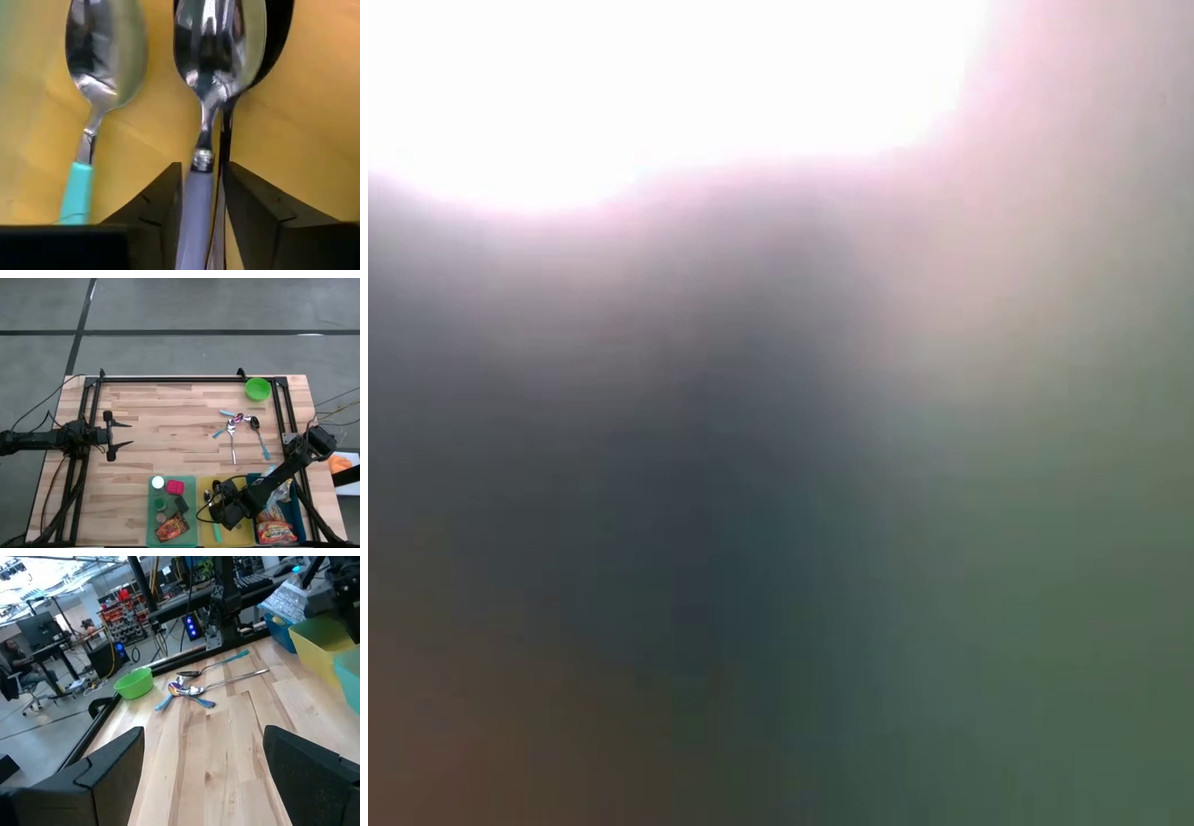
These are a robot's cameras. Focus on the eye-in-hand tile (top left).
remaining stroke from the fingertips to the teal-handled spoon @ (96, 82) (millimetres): 10
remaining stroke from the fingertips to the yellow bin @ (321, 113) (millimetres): 7
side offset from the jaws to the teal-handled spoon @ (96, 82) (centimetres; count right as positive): -4.8
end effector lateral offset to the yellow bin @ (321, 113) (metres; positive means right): +0.049
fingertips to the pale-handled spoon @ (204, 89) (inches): 1.5
